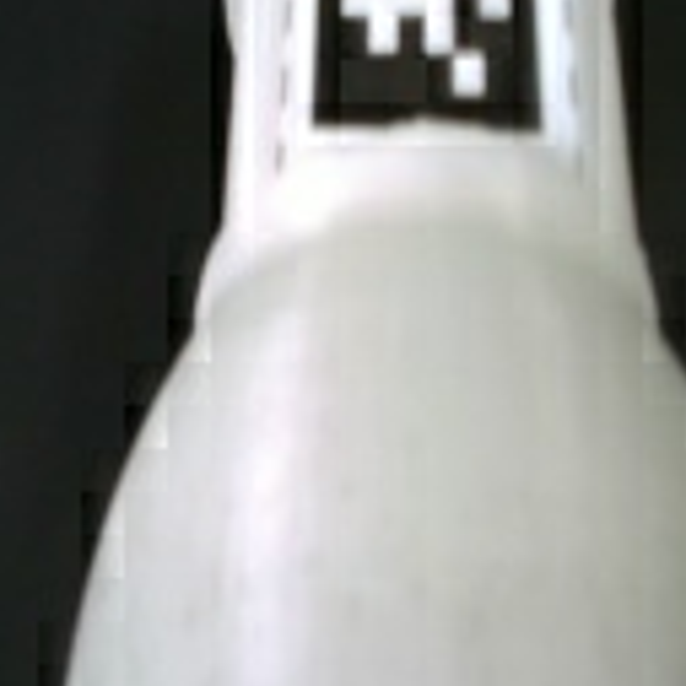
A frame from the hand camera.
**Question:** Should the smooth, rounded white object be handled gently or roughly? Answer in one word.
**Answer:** Gently

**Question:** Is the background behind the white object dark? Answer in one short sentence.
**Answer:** Yes, the background is very dark.

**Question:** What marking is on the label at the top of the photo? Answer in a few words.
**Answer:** Black and white square code

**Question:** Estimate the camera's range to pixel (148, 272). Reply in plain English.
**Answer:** Approximately 11.6 cm.

